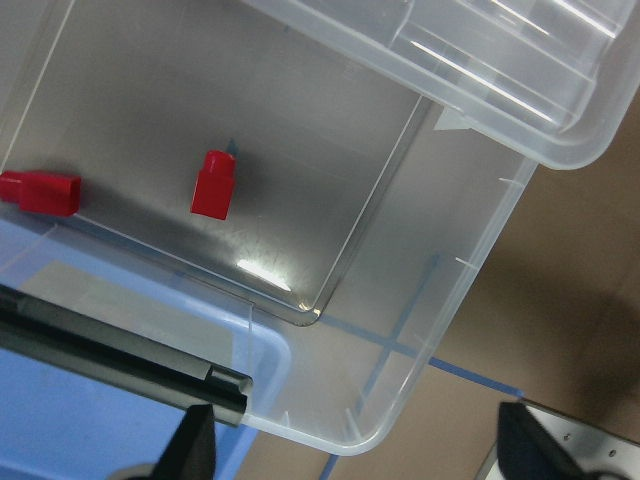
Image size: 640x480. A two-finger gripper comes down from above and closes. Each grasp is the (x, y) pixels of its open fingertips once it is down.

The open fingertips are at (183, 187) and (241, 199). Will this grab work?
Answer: Yes

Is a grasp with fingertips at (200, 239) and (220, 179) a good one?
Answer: No

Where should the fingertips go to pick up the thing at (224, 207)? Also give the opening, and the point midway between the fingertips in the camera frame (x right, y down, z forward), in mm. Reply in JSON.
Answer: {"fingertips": [[186, 174], [244, 189]], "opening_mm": 53, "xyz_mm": [-99, -52, 423]}

